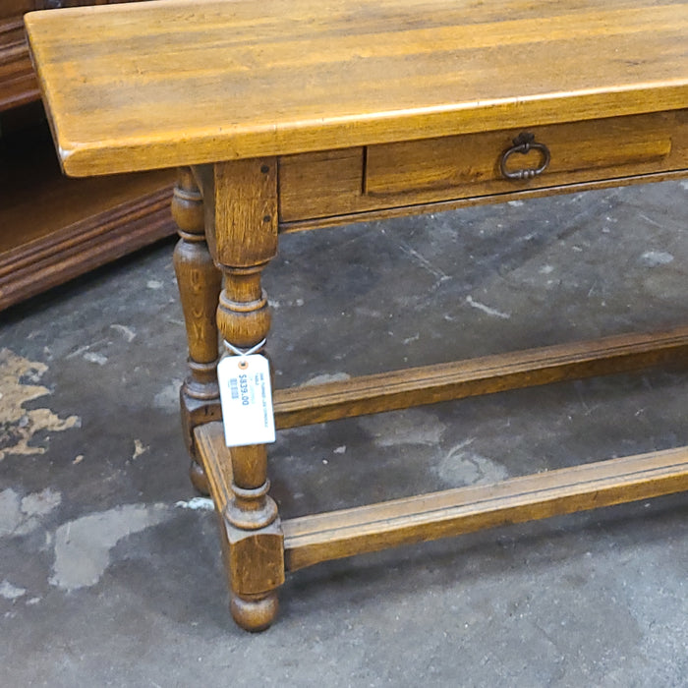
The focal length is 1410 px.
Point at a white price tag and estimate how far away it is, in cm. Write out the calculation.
Location: (246, 400)
Edge pixels: (242, 356), (251, 443)
Span in pixels = sqrt((251 - 242)^2 + (443 - 356)^2) = 87 px
True span ≈ 12.1 cm
Depth = focal length * true span / span in pixels = 1410 * 12.1 / 87 = 196.1 cm
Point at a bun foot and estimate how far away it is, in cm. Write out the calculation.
Location: (254, 611)
Edge pixels: (231, 611), (276, 610)
Span in pixels = sqrt((276 - 231)^2 + (611 - 610)^2) = 45 px
True span ≈ 7.0 cm
Depth = focal length * true span / span in pixels = 1410 * 7.0 / 45 = 219.3 cm
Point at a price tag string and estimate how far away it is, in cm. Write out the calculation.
Location: (244, 351)
Edge pixels: (225, 348), (264, 345)
Span in pixels = sqrt((264 - 225)^2 + (348 - 345)^2) = 39 px
True span ≈ 5.4 cm
Depth = focal length * true span / span in pixels = 1410 * 5.4 / 39 = 195.2 cm
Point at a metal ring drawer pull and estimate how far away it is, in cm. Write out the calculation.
Location: (524, 148)
Edge pixels: (505, 177), (544, 143)
Span in pixels = sqrt((544 - 505)^2 + (177 - 143)^2) = 52 px
True span ≈ 6.7 cm
Depth = focal length * true span / span in pixels = 1410 * 6.7 / 52 = 181.7 cm
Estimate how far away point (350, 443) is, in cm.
258.7
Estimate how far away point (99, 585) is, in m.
2.265
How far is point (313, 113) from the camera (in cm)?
174.7
